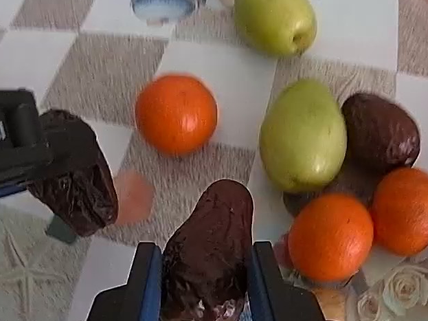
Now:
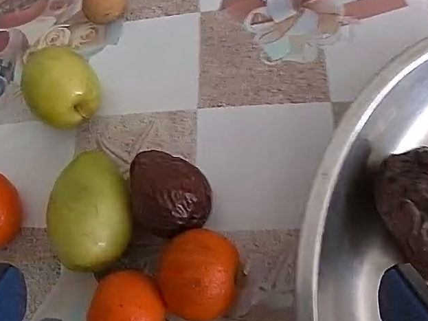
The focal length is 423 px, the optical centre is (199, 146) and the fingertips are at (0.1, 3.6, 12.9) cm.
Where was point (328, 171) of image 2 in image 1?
out of view
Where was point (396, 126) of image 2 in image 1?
out of view
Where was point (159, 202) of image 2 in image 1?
[381, 137]
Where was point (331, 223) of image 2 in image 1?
out of view
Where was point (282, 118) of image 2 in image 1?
out of view
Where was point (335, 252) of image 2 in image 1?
out of view
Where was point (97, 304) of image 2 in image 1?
[310, 223]
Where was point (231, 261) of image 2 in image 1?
out of view
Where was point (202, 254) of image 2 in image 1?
[426, 187]
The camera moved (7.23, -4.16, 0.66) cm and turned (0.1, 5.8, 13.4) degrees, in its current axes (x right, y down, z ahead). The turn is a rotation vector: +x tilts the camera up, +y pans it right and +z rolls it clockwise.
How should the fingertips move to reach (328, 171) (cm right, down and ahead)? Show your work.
Same point in image 1: out of view, so can't triangulate
Depth ~ 15.0 cm
Right of the camera = (x - centre x) * depth / focal length = (328 - 199) * 15.0 / 423 = 4.6 cm
Down from the camera = (y - centre y) * depth / focal length = (171 - 146) * 15.0 / 423 = 0.9 cm
From the fingertips = (right, down, depth) - fingertips = (4.6, 0.9, 15.0) - (0.1, 3.6, 12.9) = (4.5, -2.7, 2.1) cm
Between the fingers? no
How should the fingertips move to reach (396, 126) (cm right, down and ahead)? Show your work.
Same point in image 1: out of view, so can't triangulate
Depth ~ 16.7 cm
Right of the camera ~ 8.5 cm
Down from the camera ~ -0.9 cm
From the fingertips = (right, down, depth) - fingertips = (8.5, -0.9, 16.7) - (0.1, 3.6, 12.9) = (8.4, -4.5, 3.8) cm
Between the fingers? no
